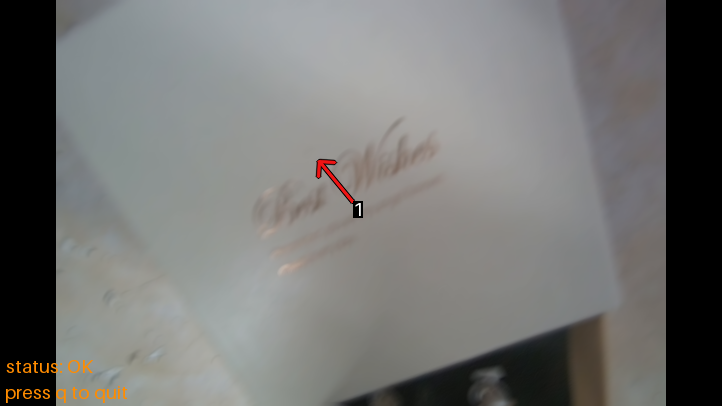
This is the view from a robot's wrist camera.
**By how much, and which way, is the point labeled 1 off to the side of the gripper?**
13 millimeters left.

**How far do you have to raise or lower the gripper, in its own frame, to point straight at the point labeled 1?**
71 millimeters up.

